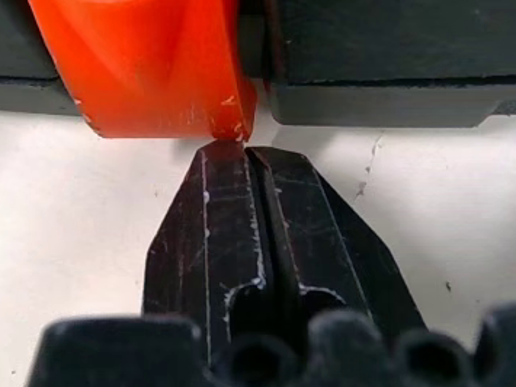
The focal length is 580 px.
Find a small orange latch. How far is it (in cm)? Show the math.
Position in the image: (141, 40)
Endpoints: (49, 46), (236, 32)
Size in the image = √((236 - 49)² + (46 - 32)²) = 188 px
Actual size ≈ 2.7 cm
Distance = focal length × actual size / size in the image = 580 × 2.7 / 188 = 8.3 cm
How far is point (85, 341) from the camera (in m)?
0.059
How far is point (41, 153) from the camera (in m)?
0.121
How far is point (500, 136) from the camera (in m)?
0.105
